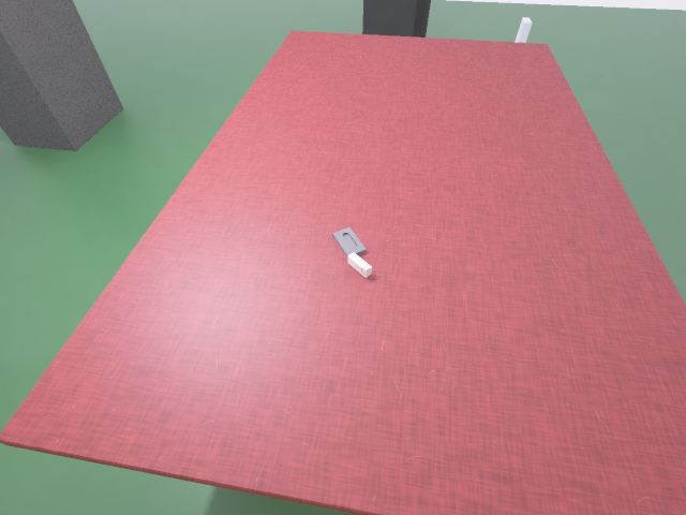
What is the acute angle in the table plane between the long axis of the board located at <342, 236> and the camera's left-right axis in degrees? 63°
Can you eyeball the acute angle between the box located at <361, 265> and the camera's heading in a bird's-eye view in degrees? 42°
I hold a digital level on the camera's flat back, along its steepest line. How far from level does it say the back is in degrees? 41°
